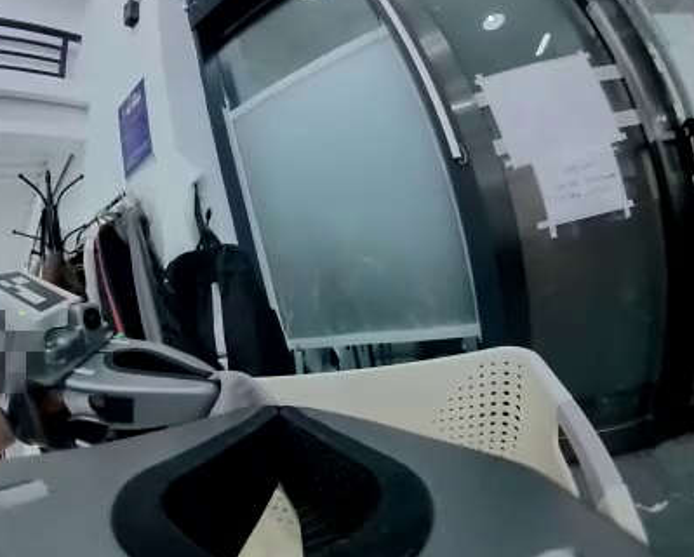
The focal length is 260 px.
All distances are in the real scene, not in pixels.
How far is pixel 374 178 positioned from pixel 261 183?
53.8cm

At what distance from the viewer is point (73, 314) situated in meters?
0.124

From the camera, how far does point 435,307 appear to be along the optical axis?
3.361 feet

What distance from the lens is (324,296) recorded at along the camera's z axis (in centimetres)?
117.0

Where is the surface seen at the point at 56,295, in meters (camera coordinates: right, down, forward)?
(-0.215, 0.014, 0.123)

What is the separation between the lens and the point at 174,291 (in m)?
0.593

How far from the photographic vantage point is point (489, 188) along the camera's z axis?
81.7cm

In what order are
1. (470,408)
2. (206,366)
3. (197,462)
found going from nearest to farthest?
(197,462)
(206,366)
(470,408)

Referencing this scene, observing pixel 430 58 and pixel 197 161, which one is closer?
pixel 430 58

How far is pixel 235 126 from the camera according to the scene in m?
1.155

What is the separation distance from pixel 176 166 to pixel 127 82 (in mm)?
936

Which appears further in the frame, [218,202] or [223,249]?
[218,202]

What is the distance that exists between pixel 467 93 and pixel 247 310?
0.984m

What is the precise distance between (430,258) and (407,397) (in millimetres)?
805

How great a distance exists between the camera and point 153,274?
67.8 centimetres

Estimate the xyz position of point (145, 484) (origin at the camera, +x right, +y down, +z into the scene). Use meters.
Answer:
(-0.042, 0.047, 0.038)

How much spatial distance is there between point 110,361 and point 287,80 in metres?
1.340

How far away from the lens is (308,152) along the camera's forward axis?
1072 millimetres

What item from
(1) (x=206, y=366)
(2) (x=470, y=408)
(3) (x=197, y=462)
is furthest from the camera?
(2) (x=470, y=408)

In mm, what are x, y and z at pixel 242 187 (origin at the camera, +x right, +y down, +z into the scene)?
(-496, -454, 1173)

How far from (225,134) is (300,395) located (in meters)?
1.321

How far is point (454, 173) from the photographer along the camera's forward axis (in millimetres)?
859

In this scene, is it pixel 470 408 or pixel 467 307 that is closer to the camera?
pixel 470 408
